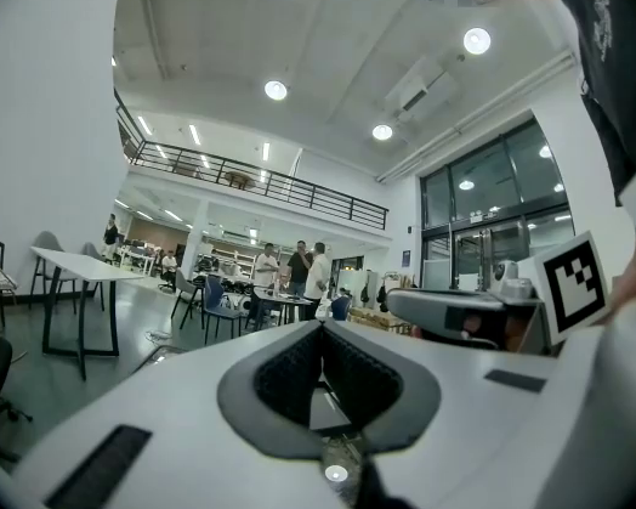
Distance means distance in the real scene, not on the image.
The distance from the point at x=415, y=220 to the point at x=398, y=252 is one hundred two centimetres.
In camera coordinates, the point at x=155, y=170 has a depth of three hundred twenty-two centimetres.
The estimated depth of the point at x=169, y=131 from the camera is four hundred seventy-eight centimetres.
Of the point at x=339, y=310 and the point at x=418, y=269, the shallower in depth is the point at x=339, y=310.
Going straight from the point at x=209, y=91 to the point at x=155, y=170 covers two hundred seventy-six centimetres.
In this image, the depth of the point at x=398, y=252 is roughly five hundred four centimetres.
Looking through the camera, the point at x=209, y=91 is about three hundred fifty-four centimetres away.
